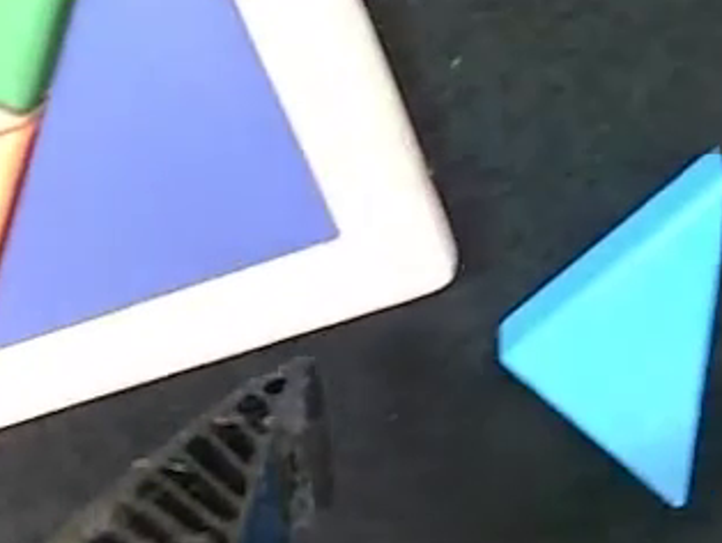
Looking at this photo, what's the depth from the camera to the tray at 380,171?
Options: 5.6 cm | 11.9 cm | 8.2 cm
11.9 cm
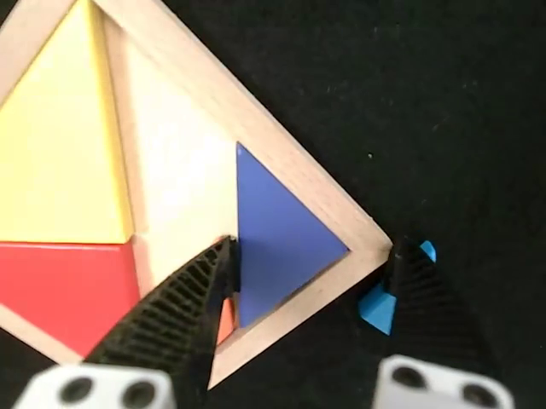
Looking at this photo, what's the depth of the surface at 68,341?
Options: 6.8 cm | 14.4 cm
14.4 cm
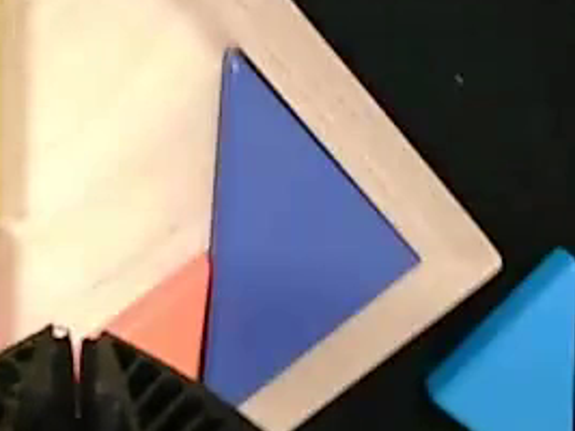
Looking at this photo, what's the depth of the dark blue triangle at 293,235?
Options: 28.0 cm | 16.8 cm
16.8 cm
